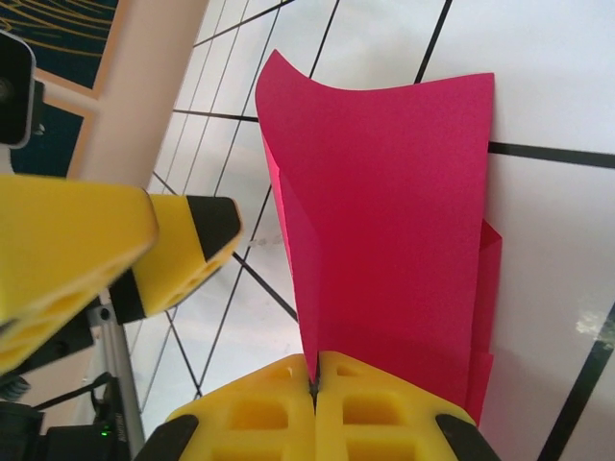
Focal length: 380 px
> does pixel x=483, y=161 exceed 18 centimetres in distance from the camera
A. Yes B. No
B
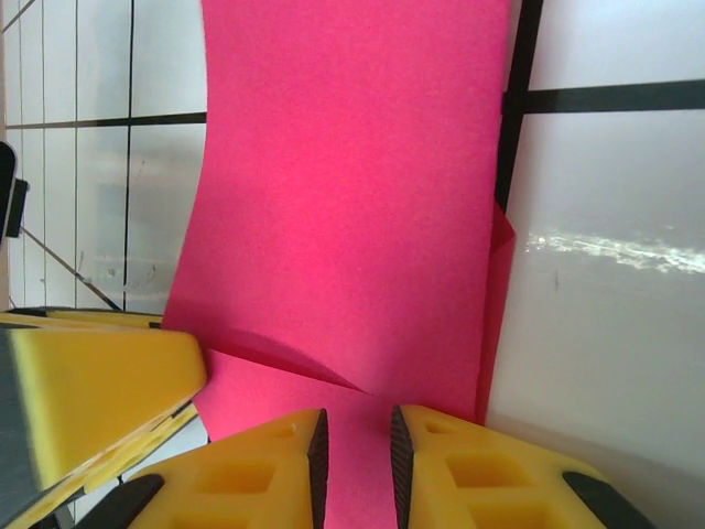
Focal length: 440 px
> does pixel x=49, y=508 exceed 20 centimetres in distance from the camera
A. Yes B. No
B
